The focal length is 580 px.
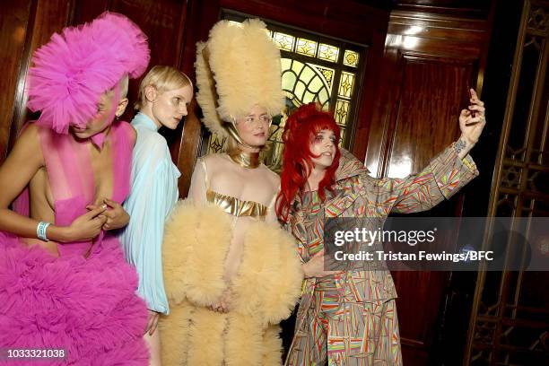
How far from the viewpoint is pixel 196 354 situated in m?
3.00

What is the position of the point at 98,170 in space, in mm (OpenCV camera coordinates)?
(-733, -50, 2406)

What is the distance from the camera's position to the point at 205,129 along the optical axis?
12.7ft

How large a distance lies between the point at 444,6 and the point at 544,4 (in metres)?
0.68

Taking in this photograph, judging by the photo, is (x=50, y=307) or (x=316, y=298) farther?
(x=316, y=298)

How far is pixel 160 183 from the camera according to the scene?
8.66 feet

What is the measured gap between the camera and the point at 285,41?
13.5ft

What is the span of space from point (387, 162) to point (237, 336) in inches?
75.8

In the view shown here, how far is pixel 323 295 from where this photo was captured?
124 inches

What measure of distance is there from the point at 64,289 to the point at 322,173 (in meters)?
1.64

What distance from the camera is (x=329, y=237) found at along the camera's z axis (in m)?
3.22

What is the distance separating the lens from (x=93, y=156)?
2.39 meters

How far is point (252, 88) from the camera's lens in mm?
3143

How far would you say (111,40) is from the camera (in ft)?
7.25

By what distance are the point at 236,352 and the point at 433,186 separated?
1362 mm

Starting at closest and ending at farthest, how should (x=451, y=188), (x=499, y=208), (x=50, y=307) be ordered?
1. (x=50, y=307)
2. (x=451, y=188)
3. (x=499, y=208)

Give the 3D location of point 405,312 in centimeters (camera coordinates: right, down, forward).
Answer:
(98, 96, 431)

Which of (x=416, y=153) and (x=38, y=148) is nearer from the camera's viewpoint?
(x=38, y=148)

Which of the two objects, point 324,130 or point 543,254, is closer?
point 324,130

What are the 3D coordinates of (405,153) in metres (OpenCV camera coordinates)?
(0.99, -0.22, 4.34)

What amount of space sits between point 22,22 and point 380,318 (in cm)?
246

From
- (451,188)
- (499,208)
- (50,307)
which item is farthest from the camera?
(499,208)

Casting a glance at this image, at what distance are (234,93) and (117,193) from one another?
3.21ft
